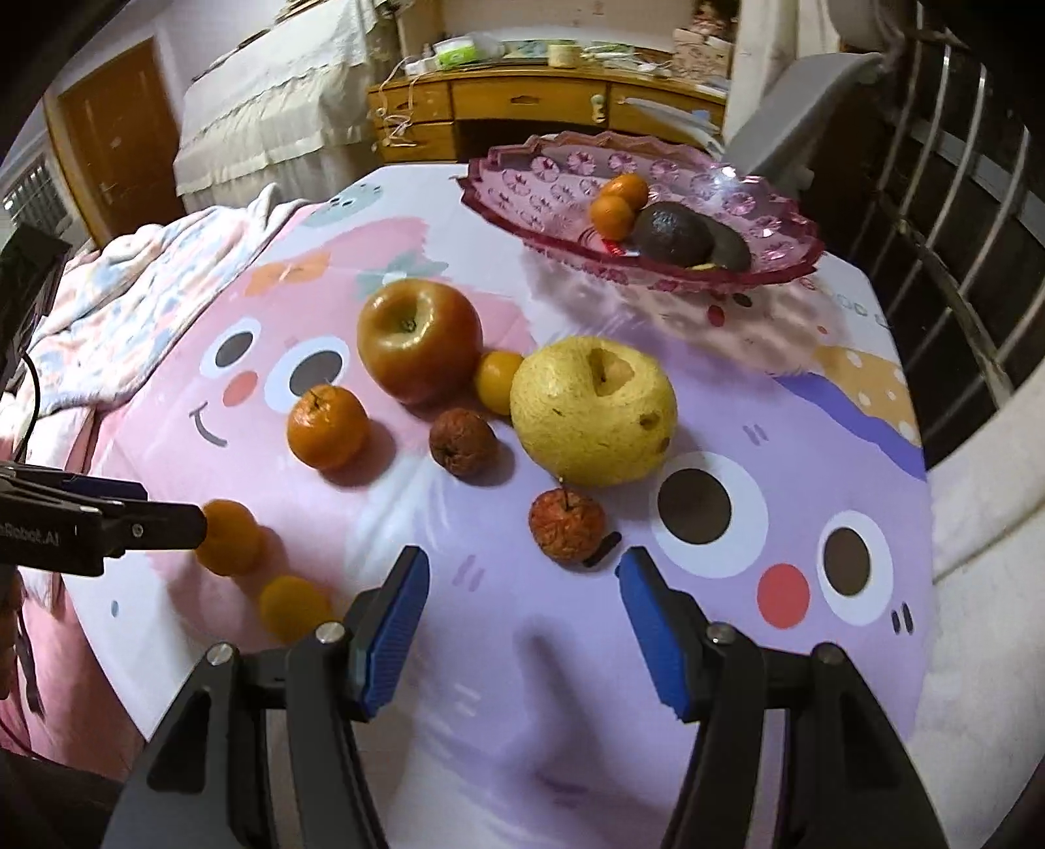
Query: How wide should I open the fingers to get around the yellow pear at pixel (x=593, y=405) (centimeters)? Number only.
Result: 6.8
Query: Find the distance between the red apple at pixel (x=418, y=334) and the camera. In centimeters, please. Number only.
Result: 18.0
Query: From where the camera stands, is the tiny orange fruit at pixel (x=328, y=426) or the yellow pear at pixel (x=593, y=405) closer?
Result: yellow pear
